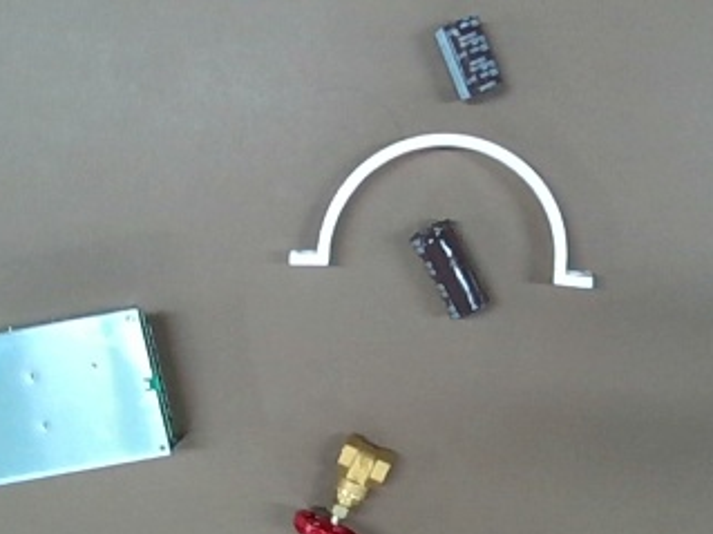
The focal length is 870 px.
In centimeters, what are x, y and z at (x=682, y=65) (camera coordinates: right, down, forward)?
(21.4, -13.2, 55.6)

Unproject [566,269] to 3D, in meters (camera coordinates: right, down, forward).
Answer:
(0.141, 0.002, 0.571)

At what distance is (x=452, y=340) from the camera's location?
0.590 m

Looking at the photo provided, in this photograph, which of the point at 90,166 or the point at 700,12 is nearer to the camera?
the point at 700,12

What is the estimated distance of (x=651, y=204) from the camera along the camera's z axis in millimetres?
568

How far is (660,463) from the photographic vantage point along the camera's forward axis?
58.9 cm

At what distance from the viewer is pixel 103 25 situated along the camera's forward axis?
58.1 cm

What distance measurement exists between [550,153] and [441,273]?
109 mm

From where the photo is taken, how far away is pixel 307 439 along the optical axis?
60.6 centimetres

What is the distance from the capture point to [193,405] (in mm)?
608

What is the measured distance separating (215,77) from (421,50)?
136 mm

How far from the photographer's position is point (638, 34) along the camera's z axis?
1.825 ft

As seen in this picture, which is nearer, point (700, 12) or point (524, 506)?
point (700, 12)

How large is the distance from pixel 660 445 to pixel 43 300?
438 mm

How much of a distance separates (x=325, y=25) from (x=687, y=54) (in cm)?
23.7

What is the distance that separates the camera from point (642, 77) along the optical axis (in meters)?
0.559

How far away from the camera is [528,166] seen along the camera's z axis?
0.571 metres

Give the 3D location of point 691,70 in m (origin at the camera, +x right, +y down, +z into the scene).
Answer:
(0.220, -0.129, 0.556)

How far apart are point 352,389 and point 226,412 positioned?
8.9 centimetres

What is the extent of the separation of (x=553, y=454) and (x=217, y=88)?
337 mm
